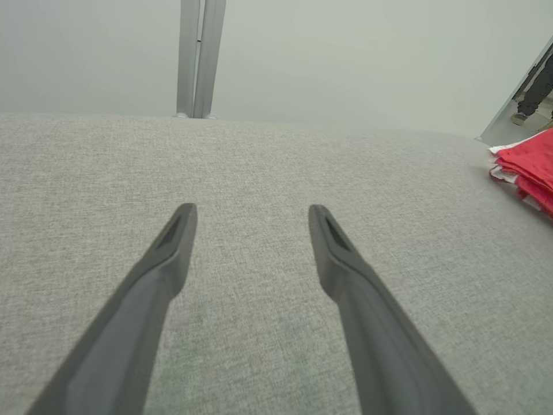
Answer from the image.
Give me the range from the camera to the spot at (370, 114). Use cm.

That's 79.1cm.

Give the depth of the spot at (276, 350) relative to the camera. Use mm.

It's about 133mm away.

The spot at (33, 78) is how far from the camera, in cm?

I'd estimate 43.4cm.

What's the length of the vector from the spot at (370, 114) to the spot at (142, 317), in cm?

Looks like 83.2cm.

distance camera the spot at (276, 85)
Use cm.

I'd say 62.9cm.

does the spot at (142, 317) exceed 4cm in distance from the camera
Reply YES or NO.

YES

